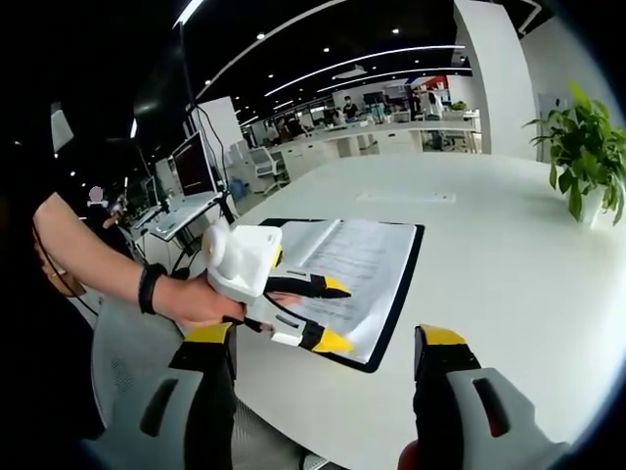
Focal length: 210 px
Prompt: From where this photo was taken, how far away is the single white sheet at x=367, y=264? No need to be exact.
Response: ~0.34 metres

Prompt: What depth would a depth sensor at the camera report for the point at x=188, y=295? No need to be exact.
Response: ~0.19 metres

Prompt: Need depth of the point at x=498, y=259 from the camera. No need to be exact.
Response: ~0.26 metres

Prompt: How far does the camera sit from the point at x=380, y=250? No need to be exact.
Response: ~0.37 metres

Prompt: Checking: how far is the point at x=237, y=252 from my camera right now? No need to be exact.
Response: ~0.17 metres

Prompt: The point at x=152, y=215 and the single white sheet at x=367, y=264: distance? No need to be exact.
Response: ~1.55 metres

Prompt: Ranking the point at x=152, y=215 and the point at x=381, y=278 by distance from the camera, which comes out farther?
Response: the point at x=152, y=215

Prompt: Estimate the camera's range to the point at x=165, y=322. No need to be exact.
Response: ~0.33 metres

